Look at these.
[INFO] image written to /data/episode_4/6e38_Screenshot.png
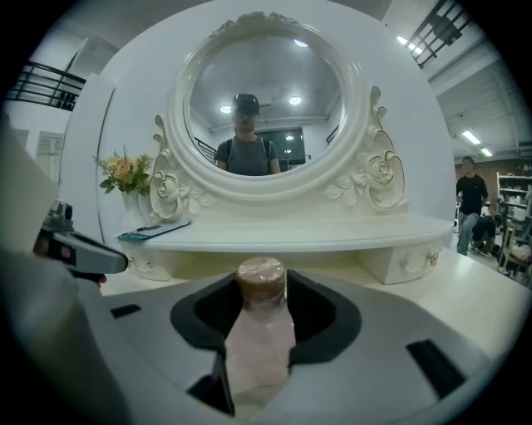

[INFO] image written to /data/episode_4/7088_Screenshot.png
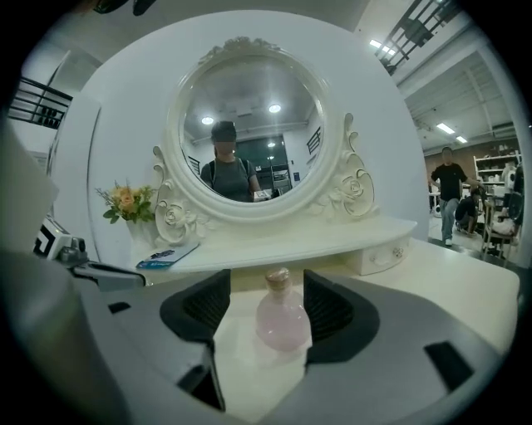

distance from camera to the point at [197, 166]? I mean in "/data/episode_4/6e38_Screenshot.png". 24.5 centimeters.
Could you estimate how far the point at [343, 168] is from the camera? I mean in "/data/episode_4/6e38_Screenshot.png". 21.7 centimeters.
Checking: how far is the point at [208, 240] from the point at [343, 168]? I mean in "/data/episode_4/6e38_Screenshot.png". 26.8 centimeters.
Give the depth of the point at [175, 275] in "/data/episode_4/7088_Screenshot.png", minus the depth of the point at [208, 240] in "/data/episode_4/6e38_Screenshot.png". 4.2 centimeters.
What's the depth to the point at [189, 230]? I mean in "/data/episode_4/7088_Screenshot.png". 31.9 centimeters.
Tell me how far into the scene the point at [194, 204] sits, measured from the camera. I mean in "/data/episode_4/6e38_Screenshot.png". 27.4 centimeters.
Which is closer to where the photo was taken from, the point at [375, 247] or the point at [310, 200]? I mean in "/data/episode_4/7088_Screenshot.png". The point at [375, 247].
